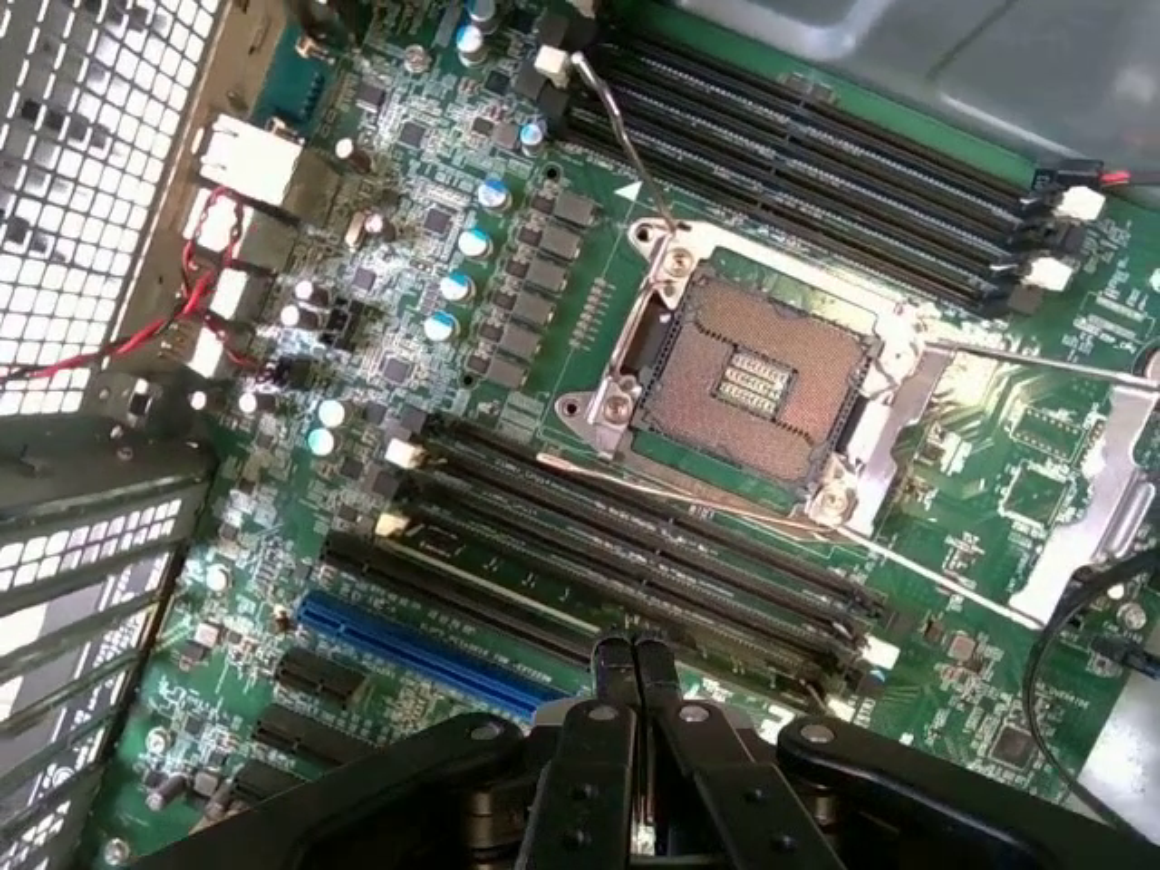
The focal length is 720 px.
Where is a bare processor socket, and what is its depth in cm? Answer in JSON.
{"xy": [754, 379], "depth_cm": 21.2}
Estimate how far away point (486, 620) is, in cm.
21.3
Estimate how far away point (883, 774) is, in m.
0.091
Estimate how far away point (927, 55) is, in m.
0.182
